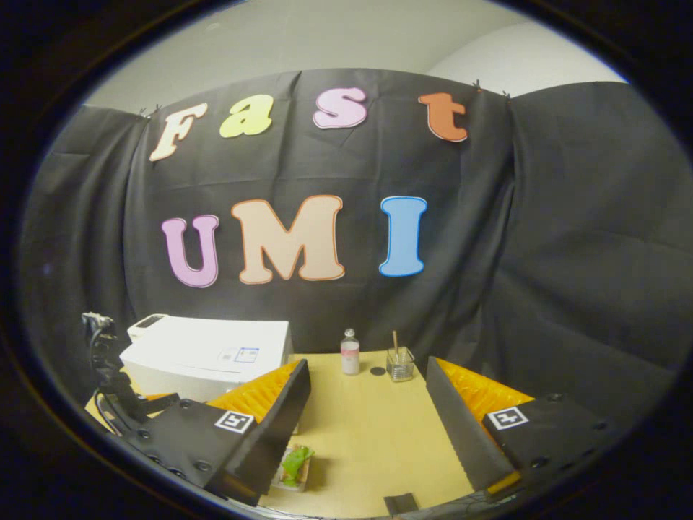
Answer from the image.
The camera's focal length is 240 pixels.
What's the z-distance of the spot at pixel column 471, row 332 from the camera? (in m) Answer: The camera is 0.849 m from the spot at pixel column 471, row 332.
In this picture, how far from the camera is the spot at pixel column 439, row 139? (in m) Answer: Roughly 0.701 m from the viewpoint.
How far away does the stick located at column 395, row 340 sit from the point where this was shot? (in m) Answer: Close to 0.736 m.
